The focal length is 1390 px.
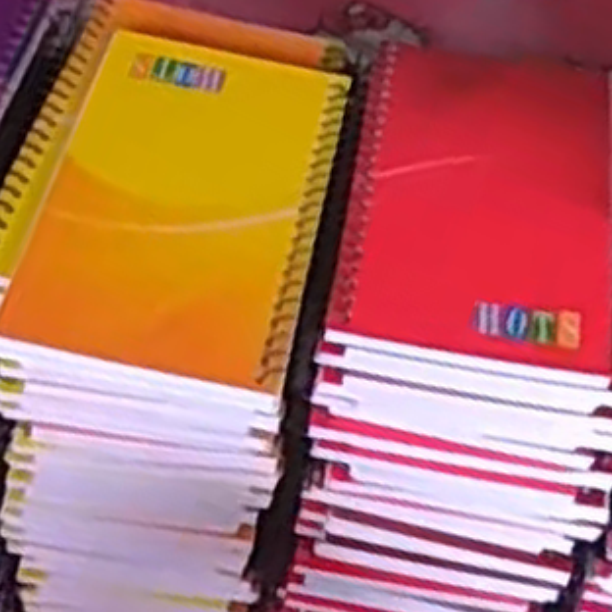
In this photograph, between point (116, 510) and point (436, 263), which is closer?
point (436, 263)

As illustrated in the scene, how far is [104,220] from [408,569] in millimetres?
169

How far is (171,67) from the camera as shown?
0.449 metres

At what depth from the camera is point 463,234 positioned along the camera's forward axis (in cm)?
42.4

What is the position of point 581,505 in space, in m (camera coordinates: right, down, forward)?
(0.086, 0.062, 0.442)

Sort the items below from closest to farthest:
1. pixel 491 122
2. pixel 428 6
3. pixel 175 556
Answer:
pixel 491 122, pixel 175 556, pixel 428 6

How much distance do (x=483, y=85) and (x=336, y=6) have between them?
46.0 cm

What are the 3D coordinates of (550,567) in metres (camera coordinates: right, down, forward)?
(0.080, 0.086, 0.467)

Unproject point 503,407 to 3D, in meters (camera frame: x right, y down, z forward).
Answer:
(0.057, 0.029, 0.409)

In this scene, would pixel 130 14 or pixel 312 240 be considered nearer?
pixel 312 240

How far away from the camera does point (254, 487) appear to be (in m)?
0.469

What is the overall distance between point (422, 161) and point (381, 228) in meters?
0.033

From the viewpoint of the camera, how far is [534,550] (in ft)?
1.512

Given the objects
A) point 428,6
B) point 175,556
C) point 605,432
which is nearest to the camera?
point 605,432

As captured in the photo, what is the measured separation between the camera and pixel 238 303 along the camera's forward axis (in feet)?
1.279

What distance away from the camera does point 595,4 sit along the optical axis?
0.927 metres

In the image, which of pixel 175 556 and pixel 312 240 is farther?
pixel 175 556

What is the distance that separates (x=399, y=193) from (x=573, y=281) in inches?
2.36

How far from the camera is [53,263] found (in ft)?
1.287

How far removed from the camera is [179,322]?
0.386 metres

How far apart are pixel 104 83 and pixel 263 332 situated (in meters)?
0.112

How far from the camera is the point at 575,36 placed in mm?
905

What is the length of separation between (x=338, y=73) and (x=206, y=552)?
6.88 inches
